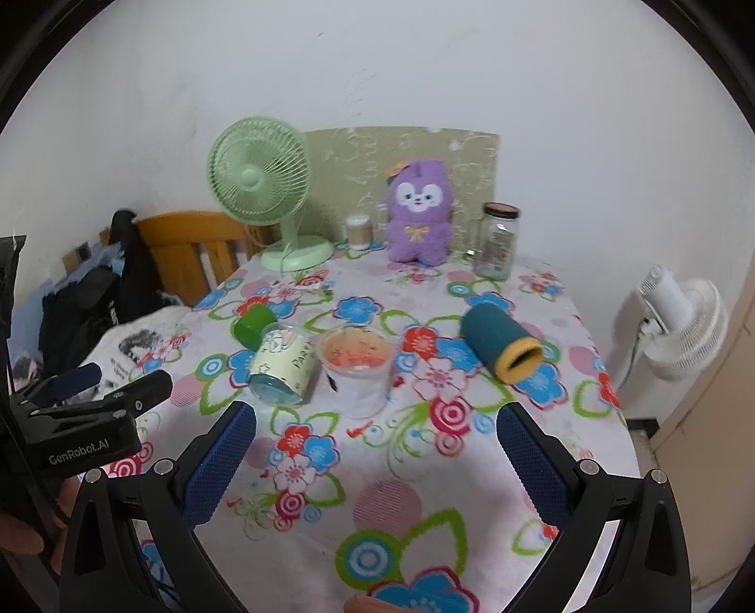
Should a rope on the green cup be pulled rightwards to centre it in the frame? Answer: Yes
In normalised coordinates running from -1 at the left edge to +1 at the right edge, is the green cup's horizontal coordinate positive or negative? Answer: Negative
Which way would a fan aimed from the green fan at the purple plush toy push the air, right or left as seen by the camera? Answer: Right
Scanning the photo bottom row first and moving up, which gets encountered earlier, the purple plush toy or the green cup? Answer: The green cup
If the purple plush toy and the green fan traded places, would the purple plush toy end up to the right or left of the green fan? Answer: Left
